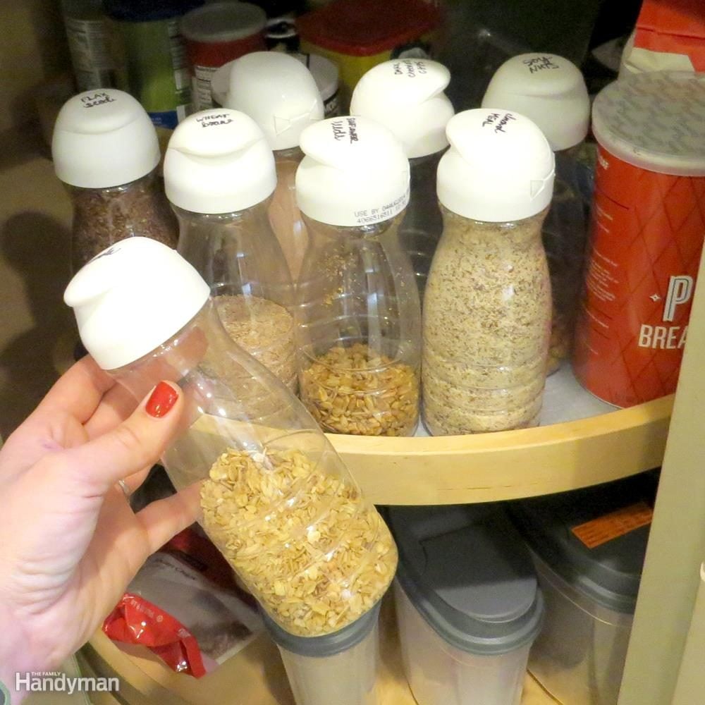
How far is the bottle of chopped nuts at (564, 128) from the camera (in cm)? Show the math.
Endpoints: (498, 67), (569, 351)
Real size ≈ 19.6 cm
Size in the image = sqrt((569 - 498)^2 + (351 - 67)^2) = 293 px
Focal length ≈ 860 px
Distance from the camera = focal length * real size / size in the image = 860 * 19.6 / 293 = 57.5 cm
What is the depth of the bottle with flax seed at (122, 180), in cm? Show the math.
Endpoints: (91, 90), (124, 239)
Real size ≈ 10.2 cm
Size in the image = sqrt((124 - 91)^2 + (239 - 90)^2) = 153 px
Distance from the camera = focal length * real size / size in the image = 860 * 10.2 / 153 = 57.3 cm
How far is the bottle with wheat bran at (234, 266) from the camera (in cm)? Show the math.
Endpoints: (242, 112), (282, 380)
Real size ≈ 18.8 cm
Size in the image = sqrt((282 - 242)^2 + (380 - 112)^2) = 271 px
Distance from the camera = focal length * real size / size in the image = 860 * 18.8 / 271 = 59.7 cm
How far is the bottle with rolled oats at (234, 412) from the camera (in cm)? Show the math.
Endpoints: (104, 249), (357, 618)
Real size ≈ 29.0 cm
Size in the image = sqrt((357 - 104)^2 + (618 - 249)^2) = 447 px
Distance from the camera = focal length * real size / size in the image = 860 * 29.0 / 447 = 55.8 cm
